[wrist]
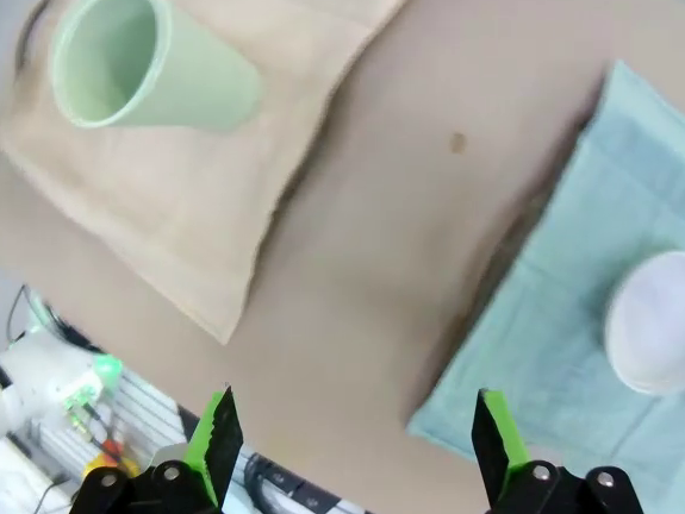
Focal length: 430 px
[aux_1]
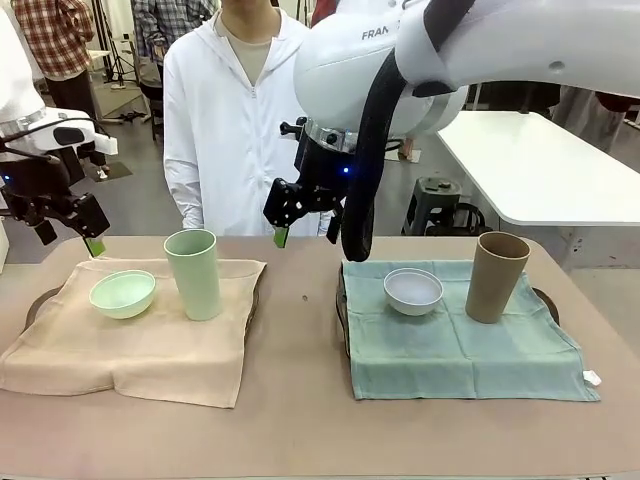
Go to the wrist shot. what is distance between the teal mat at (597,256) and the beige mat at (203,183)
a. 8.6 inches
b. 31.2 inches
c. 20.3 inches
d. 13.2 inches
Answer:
d
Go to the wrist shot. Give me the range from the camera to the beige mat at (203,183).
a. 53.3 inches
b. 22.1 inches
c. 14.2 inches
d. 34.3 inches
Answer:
c
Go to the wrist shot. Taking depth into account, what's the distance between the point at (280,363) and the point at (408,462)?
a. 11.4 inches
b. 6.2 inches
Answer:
b
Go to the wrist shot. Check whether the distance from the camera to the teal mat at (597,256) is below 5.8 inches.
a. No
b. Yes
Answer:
a
